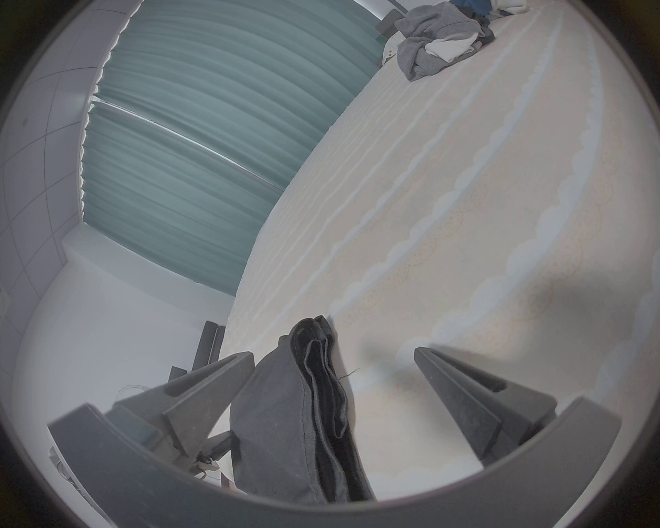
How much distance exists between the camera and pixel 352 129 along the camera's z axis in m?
0.473

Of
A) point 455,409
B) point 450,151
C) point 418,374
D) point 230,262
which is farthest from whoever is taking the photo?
point 230,262

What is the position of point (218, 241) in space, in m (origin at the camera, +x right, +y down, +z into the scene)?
(-1.205, -0.243, 1.725)

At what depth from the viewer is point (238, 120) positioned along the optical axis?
1.054m

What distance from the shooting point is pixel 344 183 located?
12.15 inches

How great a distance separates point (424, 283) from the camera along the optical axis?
0.116m

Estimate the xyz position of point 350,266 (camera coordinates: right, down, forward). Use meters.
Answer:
(0.023, 0.002, 0.194)

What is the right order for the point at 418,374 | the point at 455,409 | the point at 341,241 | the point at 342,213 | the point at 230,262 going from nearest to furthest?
the point at 455,409, the point at 418,374, the point at 341,241, the point at 342,213, the point at 230,262

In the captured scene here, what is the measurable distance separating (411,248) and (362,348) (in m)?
0.090

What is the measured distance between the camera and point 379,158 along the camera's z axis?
0.243 meters

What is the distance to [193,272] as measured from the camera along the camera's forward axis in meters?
1.912

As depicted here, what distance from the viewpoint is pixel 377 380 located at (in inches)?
4.32

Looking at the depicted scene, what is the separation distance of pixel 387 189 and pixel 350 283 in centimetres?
11.9

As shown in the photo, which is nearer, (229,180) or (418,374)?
(418,374)

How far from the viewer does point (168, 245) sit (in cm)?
161.6

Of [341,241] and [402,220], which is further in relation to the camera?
[341,241]

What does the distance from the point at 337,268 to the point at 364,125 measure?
40.7 centimetres

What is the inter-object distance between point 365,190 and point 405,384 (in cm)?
22.8

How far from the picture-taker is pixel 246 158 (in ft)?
4.153

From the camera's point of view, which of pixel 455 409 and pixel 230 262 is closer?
pixel 455 409

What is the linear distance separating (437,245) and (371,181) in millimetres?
158

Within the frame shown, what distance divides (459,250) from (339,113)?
156.0 cm

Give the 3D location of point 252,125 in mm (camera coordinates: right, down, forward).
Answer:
(-605, -1080, 1102)
